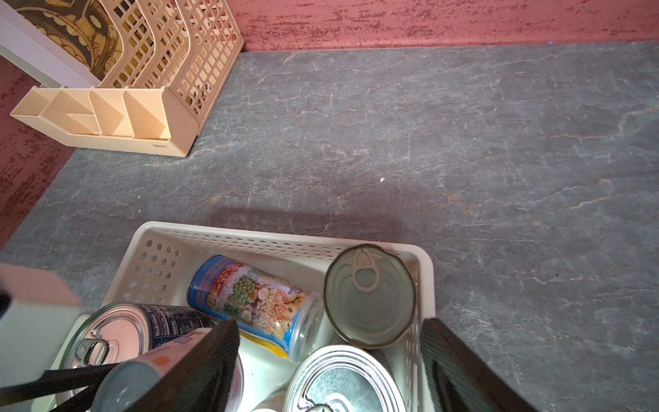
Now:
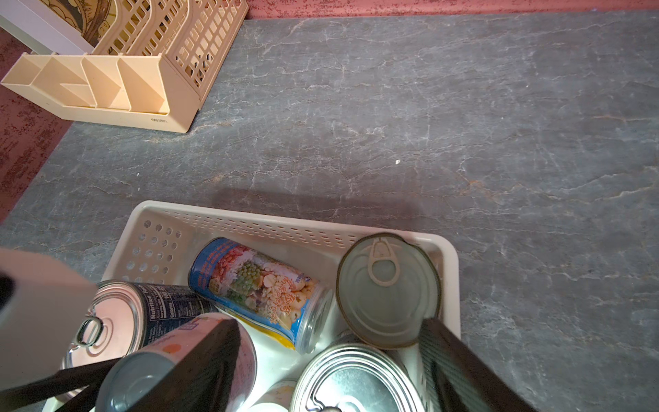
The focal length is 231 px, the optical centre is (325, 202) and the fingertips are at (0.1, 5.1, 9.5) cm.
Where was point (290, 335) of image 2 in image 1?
[283, 345]
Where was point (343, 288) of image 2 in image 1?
[330, 295]
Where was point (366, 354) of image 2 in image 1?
[351, 354]
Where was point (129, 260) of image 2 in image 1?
[131, 279]
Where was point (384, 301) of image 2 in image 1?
[367, 305]
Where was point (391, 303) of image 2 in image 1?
[372, 307]
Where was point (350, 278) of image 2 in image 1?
[336, 286]
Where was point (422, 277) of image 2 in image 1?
[399, 283]
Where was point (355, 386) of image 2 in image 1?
[342, 384]
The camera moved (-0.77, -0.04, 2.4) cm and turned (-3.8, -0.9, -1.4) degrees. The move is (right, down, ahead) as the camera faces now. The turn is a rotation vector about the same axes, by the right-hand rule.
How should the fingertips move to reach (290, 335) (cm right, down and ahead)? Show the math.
Same point in image 1: (283, 345)
Lens distortion: small, but non-square pixels can throw off triangulation
Depth: about 21.1 cm
Right of the camera: about -3.2 cm
Down from the camera: about 11.4 cm
Offset = (right, down, depth) - fingertips = (-3.2, 11.4, 21.1) - (0.1, 5.1, 9.5) = (-3.3, 6.3, 11.6) cm
Between the fingers? no
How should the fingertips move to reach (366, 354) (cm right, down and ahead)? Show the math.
Same point in image 1: (351, 354)
Lens distortion: small, but non-square pixels can throw off triangulation
Depth: about 15.1 cm
Right of the camera: about 2.7 cm
Down from the camera: about 9.3 cm
Offset = (right, down, depth) - fingertips = (2.7, 9.3, 15.1) - (0.1, 5.1, 9.5) = (2.6, 4.2, 5.6) cm
Between the fingers? no
